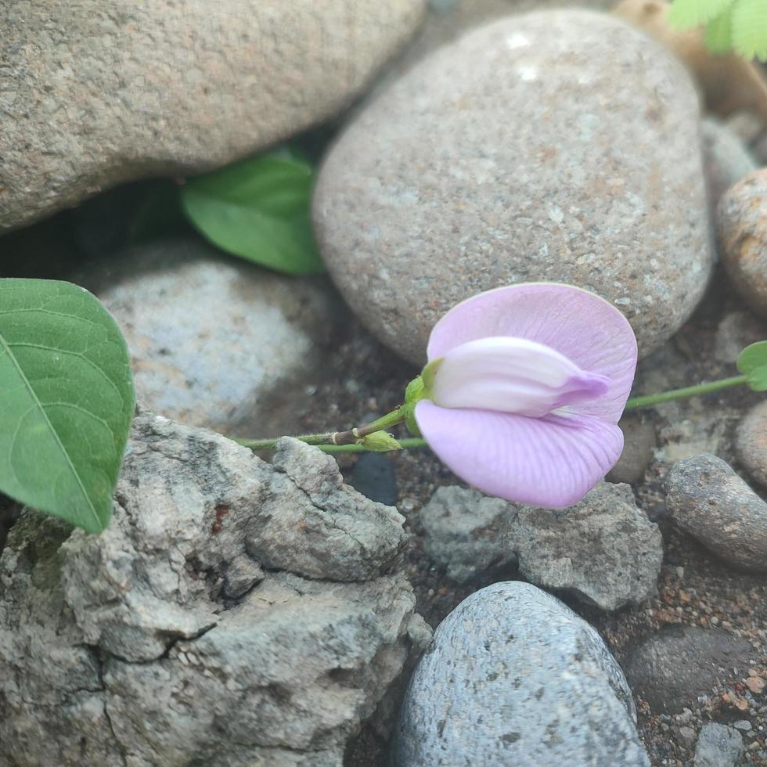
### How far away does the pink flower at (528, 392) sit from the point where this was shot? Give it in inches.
7.1

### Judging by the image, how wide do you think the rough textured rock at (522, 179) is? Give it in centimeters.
8.1

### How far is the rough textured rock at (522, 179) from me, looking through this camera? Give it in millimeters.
226

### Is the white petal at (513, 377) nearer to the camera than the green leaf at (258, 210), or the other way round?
white petal

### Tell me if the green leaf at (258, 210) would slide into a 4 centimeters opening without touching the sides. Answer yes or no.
Yes

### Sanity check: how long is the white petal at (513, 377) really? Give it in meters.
0.028

